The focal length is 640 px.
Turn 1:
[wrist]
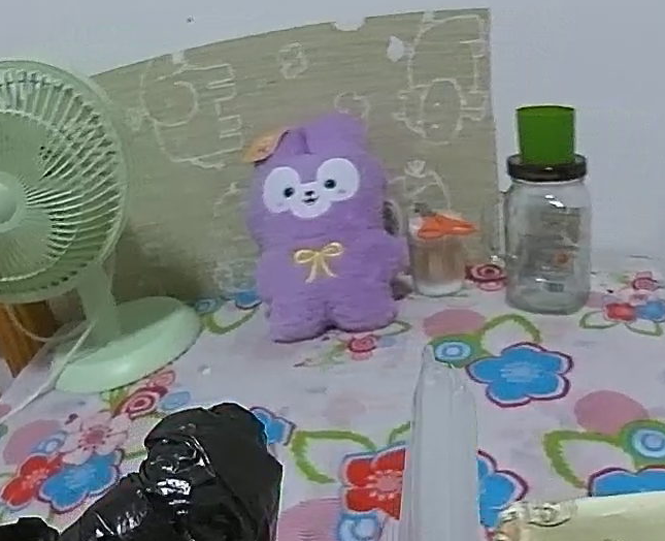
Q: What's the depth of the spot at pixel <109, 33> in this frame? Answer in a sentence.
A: The depth at the spot at pixel <109, 33> is 64.0 centimeters.
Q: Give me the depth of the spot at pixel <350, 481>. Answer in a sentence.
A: From where the picture was taken, the spot at pixel <350, 481> is about 39.4 centimeters away.
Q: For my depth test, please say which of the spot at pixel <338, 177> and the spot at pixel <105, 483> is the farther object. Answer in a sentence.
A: Between the spot at pixel <338, 177> and the spot at pixel <105, 483>, the object deeper in the scene is the spot at pixel <338, 177>.
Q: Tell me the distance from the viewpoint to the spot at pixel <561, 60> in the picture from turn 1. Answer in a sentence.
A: The picture puts the spot at pixel <561, 60> in the picture from turn 1 at a depth of 61.1 centimeters.
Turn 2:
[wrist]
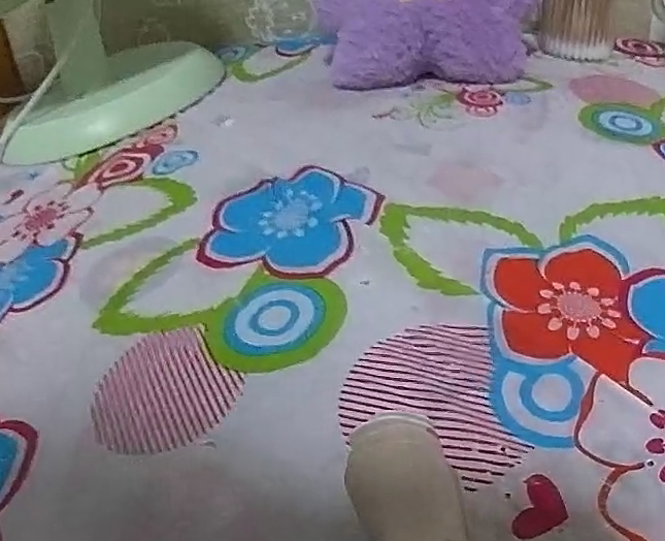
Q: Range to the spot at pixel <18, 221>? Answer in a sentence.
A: From the viewpoint of this photo, the spot at pixel <18, 221> is 32.5 centimeters away.
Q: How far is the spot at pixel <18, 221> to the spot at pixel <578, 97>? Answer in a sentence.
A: distance from the spot at pixel <18, 221> to the spot at pixel <578, 97> is roughly 32.2 centimeters
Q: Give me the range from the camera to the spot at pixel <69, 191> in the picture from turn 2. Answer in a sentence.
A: The estimated depth of the spot at pixel <69, 191> in the picture from turn 2 from the camera is 33.9 centimeters.
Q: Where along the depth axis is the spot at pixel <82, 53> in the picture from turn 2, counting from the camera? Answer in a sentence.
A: The spot at pixel <82, 53> in the picture from turn 2 sits 40.4 centimeters from the camera.
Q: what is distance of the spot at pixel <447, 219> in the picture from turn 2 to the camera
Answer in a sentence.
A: The spot at pixel <447, 219> in the picture from turn 2 lies at roughly 25.2 centimeters from the camera.
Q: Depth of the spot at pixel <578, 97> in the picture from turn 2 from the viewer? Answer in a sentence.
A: The camera is separated from the spot at pixel <578, 97> in the picture from turn 2 by 34.6 centimeters.
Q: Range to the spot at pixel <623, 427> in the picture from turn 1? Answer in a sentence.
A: The range from the camera to the spot at pixel <623, 427> in the picture from turn 1 is 39.1 centimeters.
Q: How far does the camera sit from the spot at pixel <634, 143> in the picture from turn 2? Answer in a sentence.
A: The range from the camera to the spot at pixel <634, 143> in the picture from turn 2 is 29.5 centimeters.
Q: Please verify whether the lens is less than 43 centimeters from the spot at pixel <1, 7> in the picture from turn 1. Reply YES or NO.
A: NO
